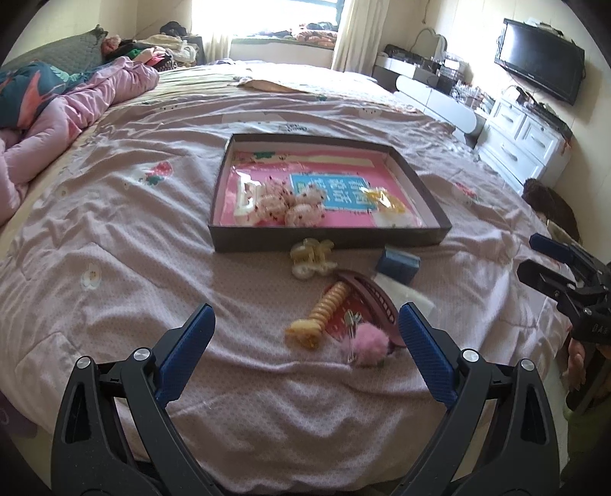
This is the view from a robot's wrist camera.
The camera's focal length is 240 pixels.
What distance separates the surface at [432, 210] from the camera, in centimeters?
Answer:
31
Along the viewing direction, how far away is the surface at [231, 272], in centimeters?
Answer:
22
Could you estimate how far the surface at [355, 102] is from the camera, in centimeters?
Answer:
69
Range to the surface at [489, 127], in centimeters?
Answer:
104
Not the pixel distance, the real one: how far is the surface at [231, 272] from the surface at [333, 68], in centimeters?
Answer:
281
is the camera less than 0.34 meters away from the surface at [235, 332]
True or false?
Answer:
True.
